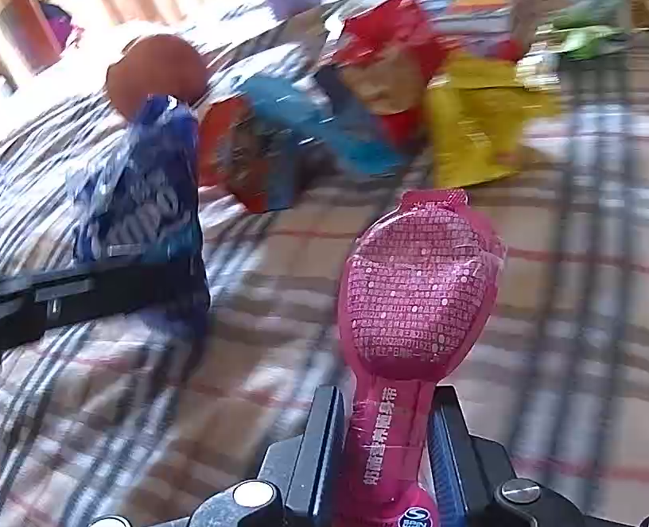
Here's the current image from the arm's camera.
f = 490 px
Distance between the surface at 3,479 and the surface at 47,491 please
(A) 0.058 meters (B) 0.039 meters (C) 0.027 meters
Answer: B
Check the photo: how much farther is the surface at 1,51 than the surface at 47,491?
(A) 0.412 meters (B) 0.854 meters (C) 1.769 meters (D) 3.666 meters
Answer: C
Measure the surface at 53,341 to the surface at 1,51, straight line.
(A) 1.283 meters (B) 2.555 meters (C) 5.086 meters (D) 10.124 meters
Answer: B
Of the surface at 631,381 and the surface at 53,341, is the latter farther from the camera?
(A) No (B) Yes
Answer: B
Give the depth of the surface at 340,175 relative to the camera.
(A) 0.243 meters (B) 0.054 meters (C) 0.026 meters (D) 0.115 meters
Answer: A
